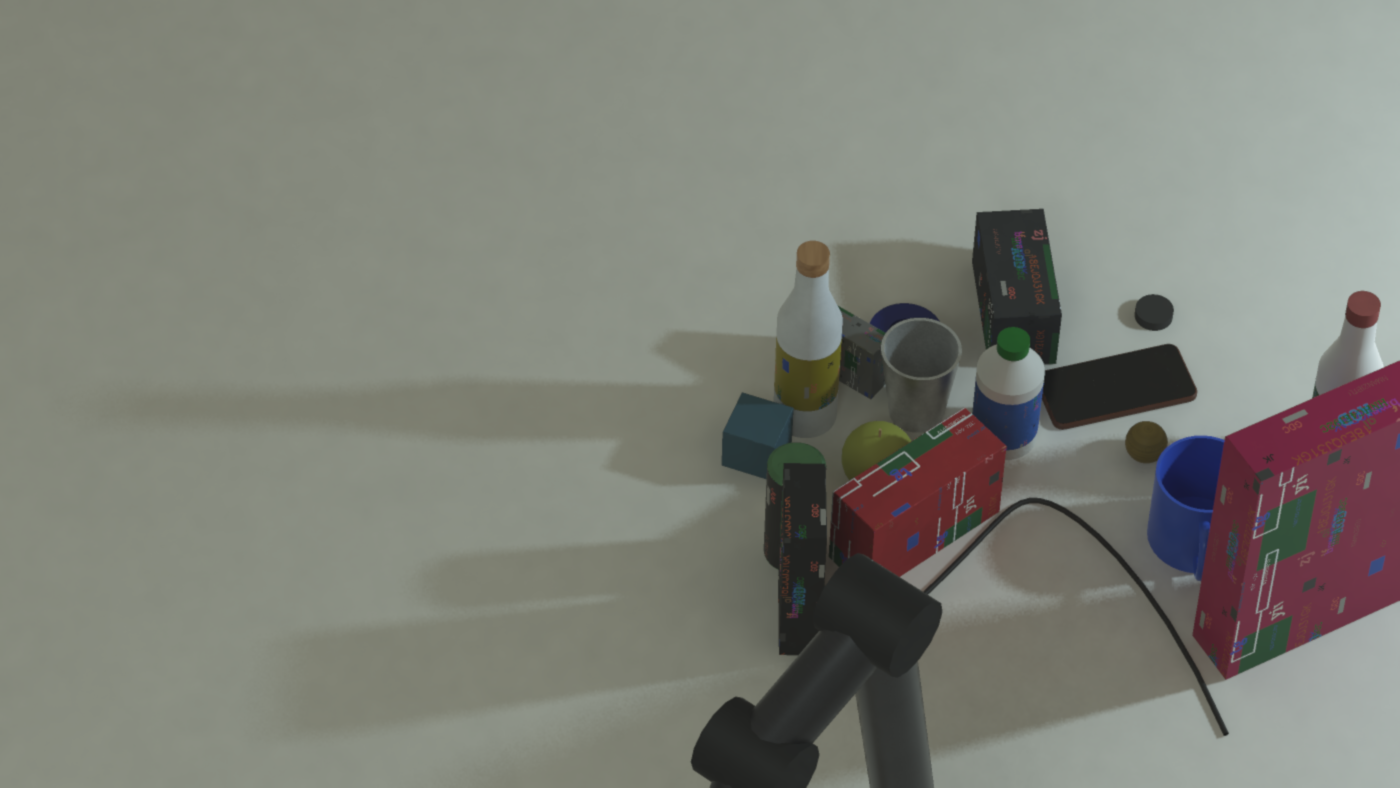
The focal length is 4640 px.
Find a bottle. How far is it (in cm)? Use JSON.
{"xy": [1010, 391], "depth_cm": 425.3}
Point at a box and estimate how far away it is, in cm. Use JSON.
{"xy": [801, 553], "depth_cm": 406.5}
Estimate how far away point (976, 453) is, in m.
4.207
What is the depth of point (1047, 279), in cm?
437.1
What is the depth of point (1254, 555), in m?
4.034
